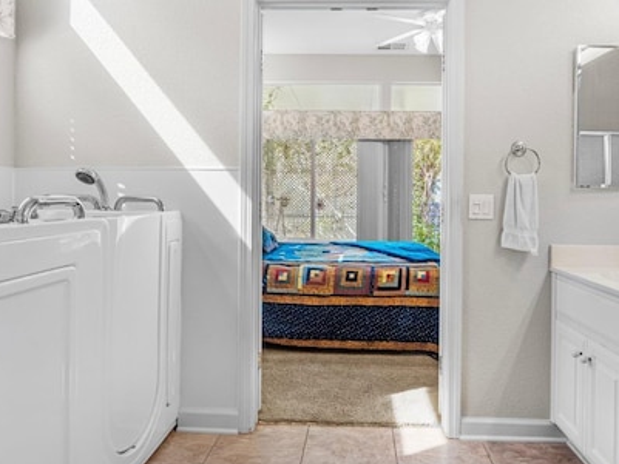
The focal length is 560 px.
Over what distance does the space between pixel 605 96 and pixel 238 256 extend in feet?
5.98

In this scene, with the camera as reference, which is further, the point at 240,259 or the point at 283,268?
the point at 283,268

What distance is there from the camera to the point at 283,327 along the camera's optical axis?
3.87 meters

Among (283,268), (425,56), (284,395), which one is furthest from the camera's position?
(425,56)

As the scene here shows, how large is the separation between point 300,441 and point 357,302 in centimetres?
142

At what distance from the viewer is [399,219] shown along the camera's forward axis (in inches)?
261

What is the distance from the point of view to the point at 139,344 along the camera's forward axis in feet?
7.10

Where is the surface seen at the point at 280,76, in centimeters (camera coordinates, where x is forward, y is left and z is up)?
(622, 32, 173)

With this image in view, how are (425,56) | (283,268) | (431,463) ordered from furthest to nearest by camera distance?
(425,56)
(283,268)
(431,463)

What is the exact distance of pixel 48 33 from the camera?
2.68 metres

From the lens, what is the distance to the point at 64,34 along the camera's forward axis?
2672 mm

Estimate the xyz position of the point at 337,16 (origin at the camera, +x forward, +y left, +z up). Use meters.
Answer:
(4.77, -0.24, 1.86)

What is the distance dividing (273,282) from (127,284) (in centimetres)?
194

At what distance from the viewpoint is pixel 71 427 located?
1647 mm

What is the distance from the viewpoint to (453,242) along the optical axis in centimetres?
252

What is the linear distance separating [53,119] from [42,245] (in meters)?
1.46

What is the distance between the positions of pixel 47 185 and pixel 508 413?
7.84 feet

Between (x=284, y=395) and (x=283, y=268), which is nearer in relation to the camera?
(x=284, y=395)

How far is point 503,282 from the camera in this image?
99.0 inches

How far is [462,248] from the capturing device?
8.25 ft

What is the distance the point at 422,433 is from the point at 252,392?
81cm

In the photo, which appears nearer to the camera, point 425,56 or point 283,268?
point 283,268

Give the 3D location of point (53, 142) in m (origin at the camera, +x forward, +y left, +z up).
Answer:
(2.71, 1.20, 0.42)
